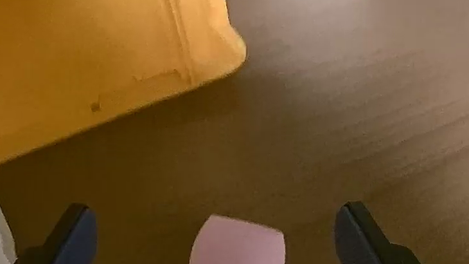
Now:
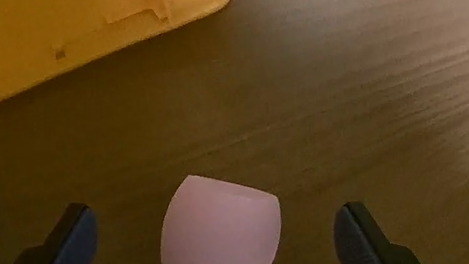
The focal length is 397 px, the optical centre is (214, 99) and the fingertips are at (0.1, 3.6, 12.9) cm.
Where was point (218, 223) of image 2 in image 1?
[234, 254]
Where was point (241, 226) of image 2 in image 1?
[254, 256]
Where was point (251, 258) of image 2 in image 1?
out of view
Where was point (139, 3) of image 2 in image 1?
[165, 64]
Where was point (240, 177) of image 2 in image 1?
[254, 215]
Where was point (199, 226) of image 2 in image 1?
[219, 257]
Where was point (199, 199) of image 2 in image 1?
[219, 234]
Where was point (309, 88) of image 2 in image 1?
[315, 137]
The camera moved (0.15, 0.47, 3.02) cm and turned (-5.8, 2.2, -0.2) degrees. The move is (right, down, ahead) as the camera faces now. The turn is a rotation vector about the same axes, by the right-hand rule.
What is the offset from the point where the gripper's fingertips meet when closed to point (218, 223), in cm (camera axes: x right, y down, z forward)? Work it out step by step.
Same point in image 1: (234, 254)
Lens distortion: too large to triangulate
Depth by eye ~ 11.2 cm
Right of the camera = (x - centre x) * depth / focal length = (218 - 214) * 11.2 / 397 = 0.1 cm
Down from the camera = (y - centre y) * depth / focal length = (223 - 99) * 11.2 / 397 = 3.5 cm
From the fingertips = (right, down, depth) - fingertips = (0.1, 3.5, 11.2) - (0.1, 3.6, 12.9) = (0.0, -0.1, -1.7) cm
Between the fingers? yes
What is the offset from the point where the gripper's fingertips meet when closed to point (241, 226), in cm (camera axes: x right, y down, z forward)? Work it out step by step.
Same point in image 1: (254, 256)
Lens distortion: too large to triangulate
Depth by eye ~ 11.2 cm
Right of the camera = (x - centre x) * depth / focal length = (241 - 214) * 11.2 / 397 = 0.8 cm
Down from the camera = (y - centre y) * depth / focal length = (226 - 99) * 11.2 / 397 = 3.6 cm
From the fingertips = (right, down, depth) - fingertips = (0.8, 3.6, 11.2) - (0.1, 3.6, 12.9) = (0.7, 0.0, -1.7) cm
Between the fingers? yes
